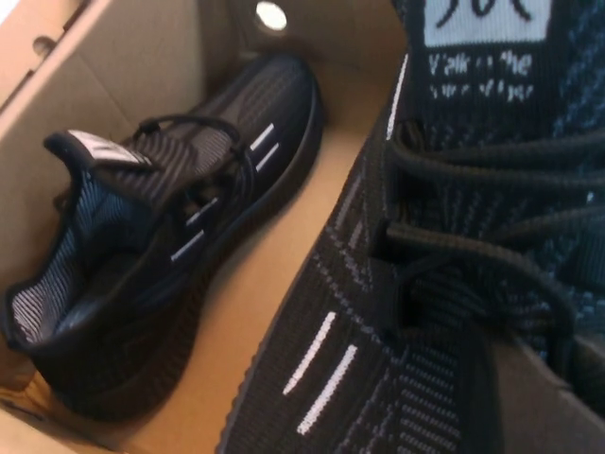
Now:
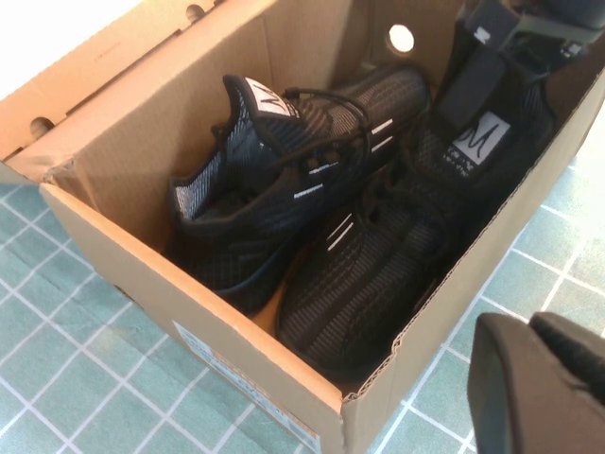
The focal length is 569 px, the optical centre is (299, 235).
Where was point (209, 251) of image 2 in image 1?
[83, 355]
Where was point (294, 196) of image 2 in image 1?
[171, 258]
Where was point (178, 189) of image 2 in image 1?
[19, 297]
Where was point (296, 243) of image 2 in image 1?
[196, 301]
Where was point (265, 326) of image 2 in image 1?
[185, 407]
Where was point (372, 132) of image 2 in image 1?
[252, 148]
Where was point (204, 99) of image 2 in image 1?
[37, 169]
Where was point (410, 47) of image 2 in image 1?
[284, 23]
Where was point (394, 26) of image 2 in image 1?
[259, 3]
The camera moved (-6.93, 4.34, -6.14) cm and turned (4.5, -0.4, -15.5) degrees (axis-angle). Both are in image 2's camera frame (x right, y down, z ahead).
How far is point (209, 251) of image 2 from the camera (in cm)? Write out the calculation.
Match in image 1: (83, 355)
Lens distortion: small
Without the rotation = (83, 355) rotated by (-4.5, 0.4, 15.5) degrees = (54, 339)
Parallax in x = 54 - 209 = -155 px
Pixels from centre = 54 - 299 = -245 px
Depth = (focal length * move right - pixels from centre * move ahead) / parallax = (569 * (-6.93) - (-245) * (-6.14)) / (-155) = (-3943.17 - 1504.3) / (-155) = -5447.47 / (-155) = 35.1 cm
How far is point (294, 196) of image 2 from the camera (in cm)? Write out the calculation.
Match in image 1: (171, 258)
Lens distortion: small
Without the rotation = (171, 258) rotated by (-4.5, 0.4, 15.5) degrees = (167, 268)
Parallax in x = 167 - 294 = -127 px
Pixels from centre = 167 - 299 = -132 px
Depth = (focal length * move right - pixels from centre * move ahead) / parallax = (569 * (-6.93) - (-132) * (-6.14)) / (-127) = (-3943.17 - 810.48) / (-127) = -4753.65 / (-127) = 37.4 cm
